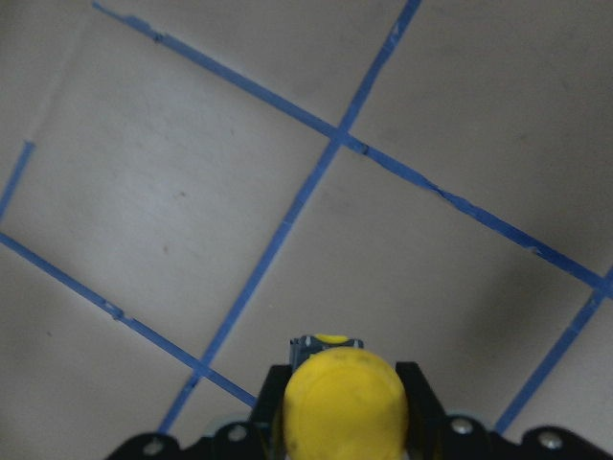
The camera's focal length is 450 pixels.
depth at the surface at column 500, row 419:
36.3 cm
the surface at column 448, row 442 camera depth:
10.6 cm
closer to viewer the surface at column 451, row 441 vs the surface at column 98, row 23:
The surface at column 451, row 441
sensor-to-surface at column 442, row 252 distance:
35.9 cm
